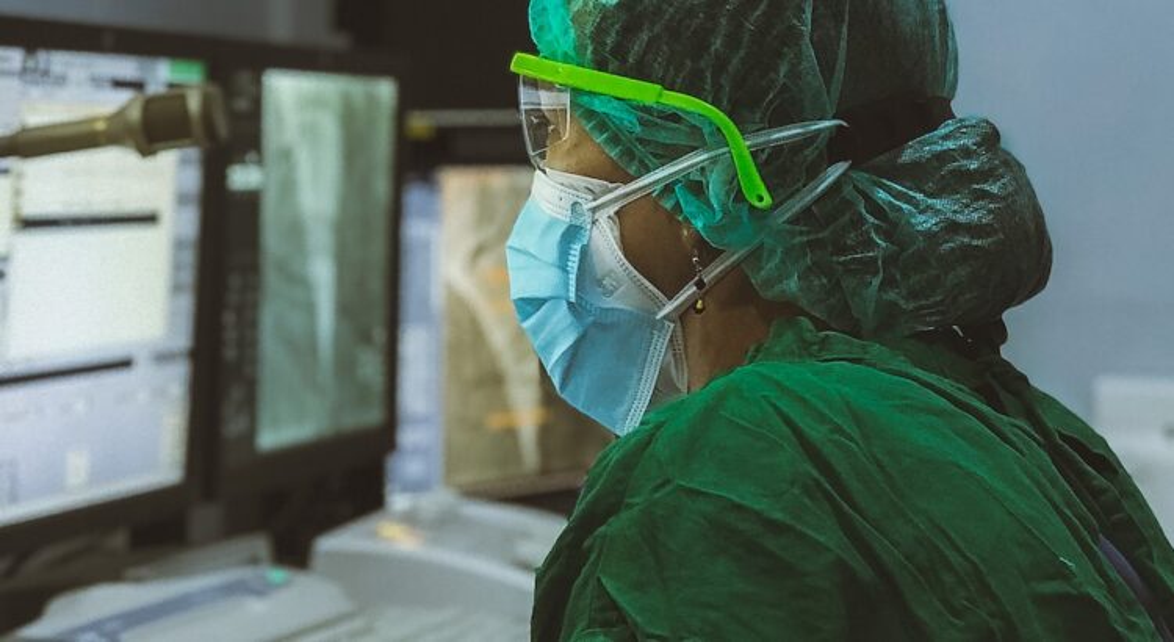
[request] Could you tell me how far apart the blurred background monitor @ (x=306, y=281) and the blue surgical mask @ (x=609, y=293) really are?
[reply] 0.53 meters
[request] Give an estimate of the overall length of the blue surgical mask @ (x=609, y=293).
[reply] 0.20 meters
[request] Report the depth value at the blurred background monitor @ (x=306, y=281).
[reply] 1.69 meters
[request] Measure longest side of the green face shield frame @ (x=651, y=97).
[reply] 0.15 meters
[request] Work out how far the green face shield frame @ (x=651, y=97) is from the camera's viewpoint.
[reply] 1.15 meters
